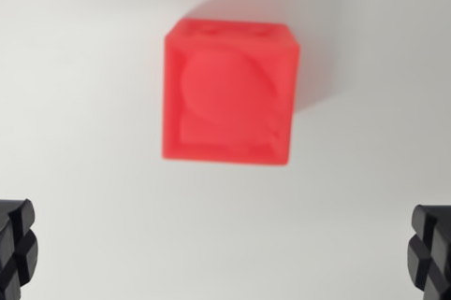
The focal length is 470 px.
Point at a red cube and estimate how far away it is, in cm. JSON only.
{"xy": [230, 70], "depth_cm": 19.1}
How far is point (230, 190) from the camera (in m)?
0.26
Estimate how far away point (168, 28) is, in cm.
23.7
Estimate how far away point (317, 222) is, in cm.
26.8
